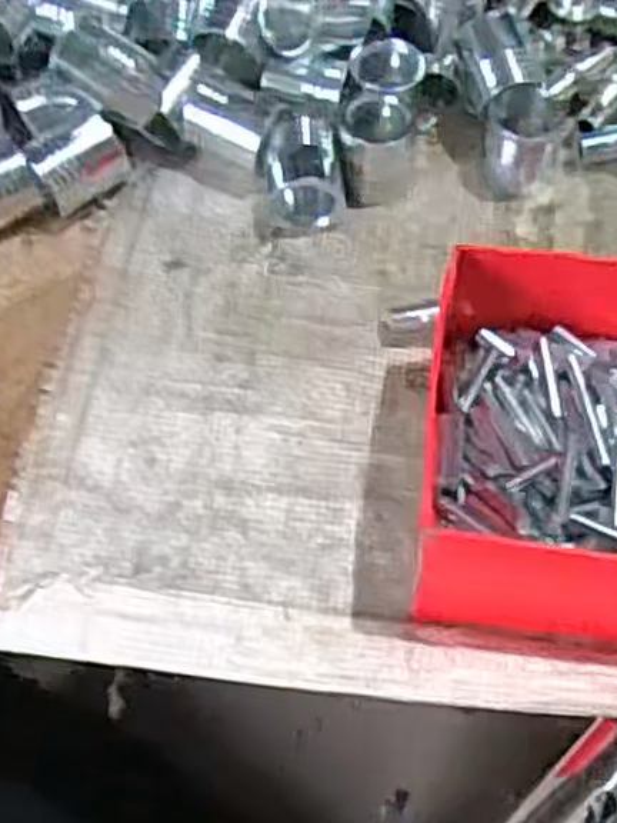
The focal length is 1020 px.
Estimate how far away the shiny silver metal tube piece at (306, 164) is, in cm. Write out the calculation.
Endpoints: (300, 112), (300, 233)
Actual span ≈ 4.7 cm
Apparent span = 233 - 112 = 121 px
Distance = focal length × actual span / apparent span = 1020 × 4.7 / 121 = 39.6 cm
